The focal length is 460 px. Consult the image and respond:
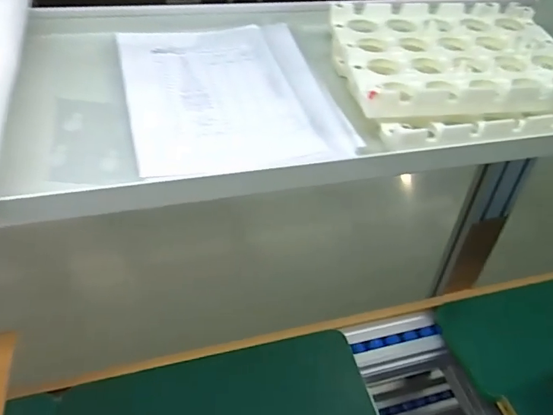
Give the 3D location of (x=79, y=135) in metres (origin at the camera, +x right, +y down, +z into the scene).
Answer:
(-0.164, -0.060, 0.401)

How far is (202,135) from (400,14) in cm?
26.8

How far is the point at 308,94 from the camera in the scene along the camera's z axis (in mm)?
435

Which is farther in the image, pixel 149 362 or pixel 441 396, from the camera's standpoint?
pixel 441 396

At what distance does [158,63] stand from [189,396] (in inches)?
26.58

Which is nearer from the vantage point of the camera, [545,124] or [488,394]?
[545,124]

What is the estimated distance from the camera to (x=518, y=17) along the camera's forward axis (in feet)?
1.645

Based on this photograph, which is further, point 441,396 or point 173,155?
point 441,396

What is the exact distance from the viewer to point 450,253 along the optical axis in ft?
2.970

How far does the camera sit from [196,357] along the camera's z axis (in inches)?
35.76

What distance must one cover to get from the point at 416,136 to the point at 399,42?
5.49 inches

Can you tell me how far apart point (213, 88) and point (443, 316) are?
730 millimetres

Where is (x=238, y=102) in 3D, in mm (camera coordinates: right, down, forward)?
(-34, -96, 423)

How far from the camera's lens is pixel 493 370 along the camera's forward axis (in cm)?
83.7

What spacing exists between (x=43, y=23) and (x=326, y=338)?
0.684m

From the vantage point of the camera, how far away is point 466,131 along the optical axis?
1.244 feet

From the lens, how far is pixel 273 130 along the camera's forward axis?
39.8cm

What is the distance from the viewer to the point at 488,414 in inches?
33.46

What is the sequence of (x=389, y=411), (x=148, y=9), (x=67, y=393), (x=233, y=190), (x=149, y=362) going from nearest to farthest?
(x=233, y=190)
(x=148, y=9)
(x=67, y=393)
(x=149, y=362)
(x=389, y=411)

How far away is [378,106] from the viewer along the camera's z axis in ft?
1.215

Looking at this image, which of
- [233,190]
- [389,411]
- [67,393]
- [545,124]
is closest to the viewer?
[233,190]

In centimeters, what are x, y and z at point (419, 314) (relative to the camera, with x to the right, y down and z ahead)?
(30.0, 22.3, 93.0)

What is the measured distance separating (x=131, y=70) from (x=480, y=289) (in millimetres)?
832
